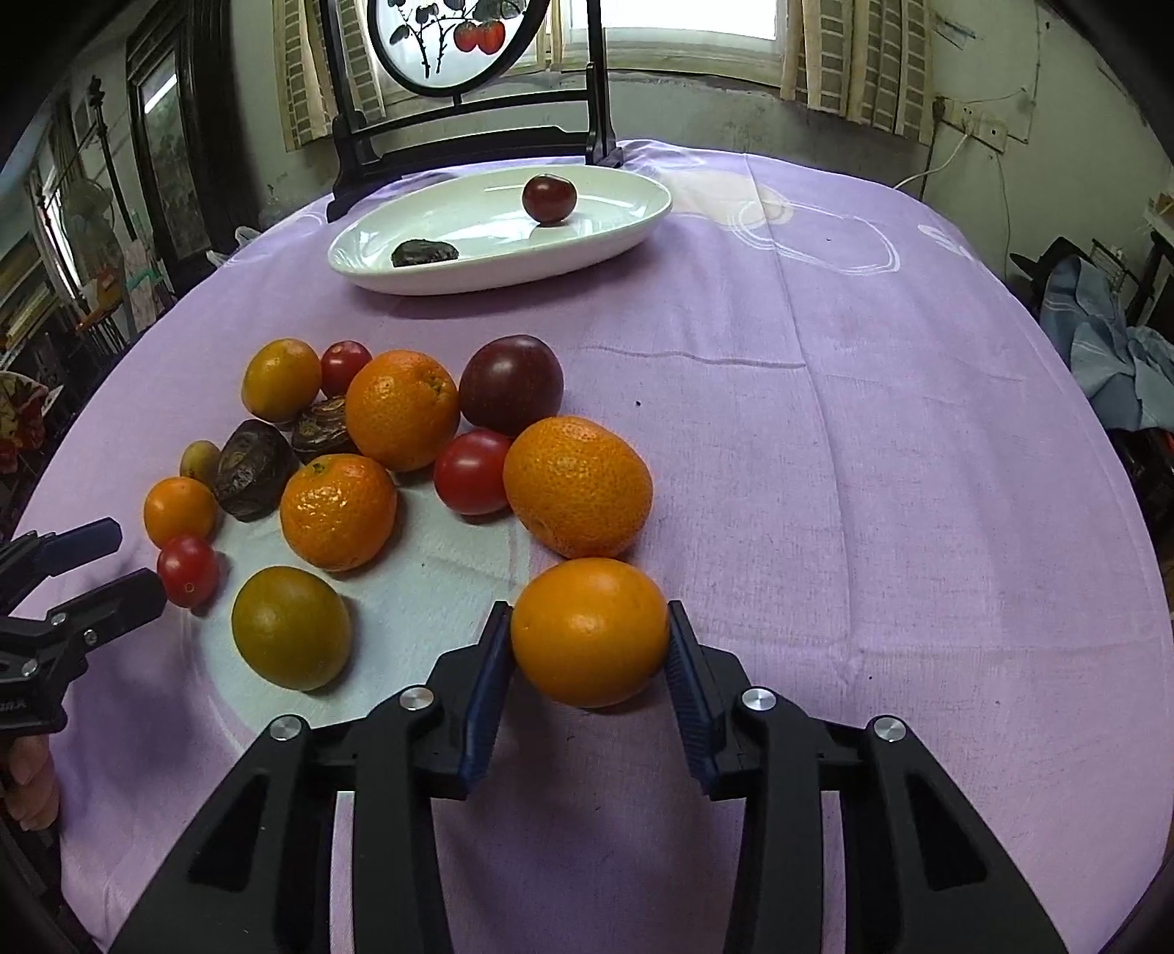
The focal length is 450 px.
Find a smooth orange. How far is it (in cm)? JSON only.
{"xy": [590, 631], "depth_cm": 9.5}
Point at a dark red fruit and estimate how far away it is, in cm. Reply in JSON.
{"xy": [548, 198], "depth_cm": 28.3}
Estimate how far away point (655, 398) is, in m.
0.186
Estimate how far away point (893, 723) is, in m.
0.061
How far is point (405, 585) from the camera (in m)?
0.140
